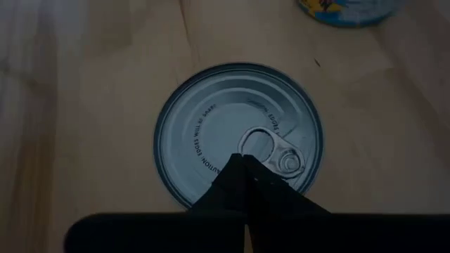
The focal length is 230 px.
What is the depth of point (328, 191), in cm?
12.0
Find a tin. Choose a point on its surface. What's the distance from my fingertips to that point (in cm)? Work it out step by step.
Where the fingertips would meet: pixel (247, 168), depth ≈ 11.0 cm
Tin: pixel (350, 13), depth ≈ 15.3 cm
Forward = object depth − fingertip depth = 15.3 − 11.0 = 4.3 cm
Right of the fingertips ≈ 7.4 cm
Down from the fingertips ≈ -9.7 cm
Straight-line distance = √(forward² + right² + down²) = √(4.3² + 7.4² + (-9.7)²) = 12.9 cm
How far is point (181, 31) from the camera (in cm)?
16.7
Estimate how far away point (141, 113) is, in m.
0.148
